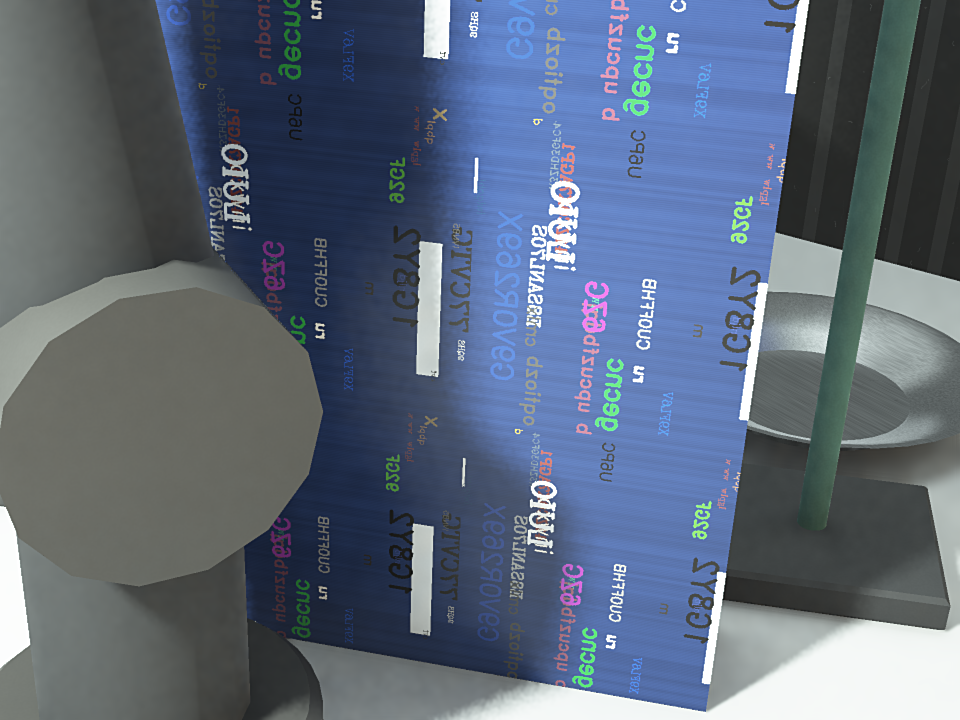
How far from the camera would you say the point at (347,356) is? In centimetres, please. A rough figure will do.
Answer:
47 centimetres
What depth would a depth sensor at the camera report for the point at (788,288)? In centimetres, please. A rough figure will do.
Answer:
84 centimetres
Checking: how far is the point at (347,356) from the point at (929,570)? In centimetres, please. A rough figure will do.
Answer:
25 centimetres
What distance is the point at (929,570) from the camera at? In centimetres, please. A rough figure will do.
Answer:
56 centimetres
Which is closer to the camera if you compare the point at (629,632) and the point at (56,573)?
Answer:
The point at (56,573)
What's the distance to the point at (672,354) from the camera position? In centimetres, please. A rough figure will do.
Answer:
44 centimetres
